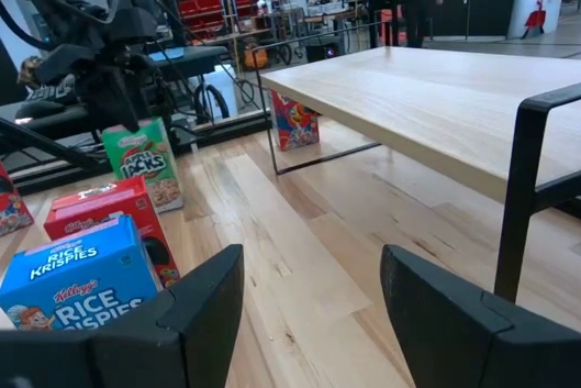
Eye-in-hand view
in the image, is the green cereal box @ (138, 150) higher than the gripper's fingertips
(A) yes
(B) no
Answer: A
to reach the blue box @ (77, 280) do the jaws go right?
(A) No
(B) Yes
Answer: A
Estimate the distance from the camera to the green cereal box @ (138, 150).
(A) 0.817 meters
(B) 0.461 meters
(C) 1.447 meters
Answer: B
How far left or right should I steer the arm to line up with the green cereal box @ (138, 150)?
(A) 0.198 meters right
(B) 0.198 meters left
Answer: B
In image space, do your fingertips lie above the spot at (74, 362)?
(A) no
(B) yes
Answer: B
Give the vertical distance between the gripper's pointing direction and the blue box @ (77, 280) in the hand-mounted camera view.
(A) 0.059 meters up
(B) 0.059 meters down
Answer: B
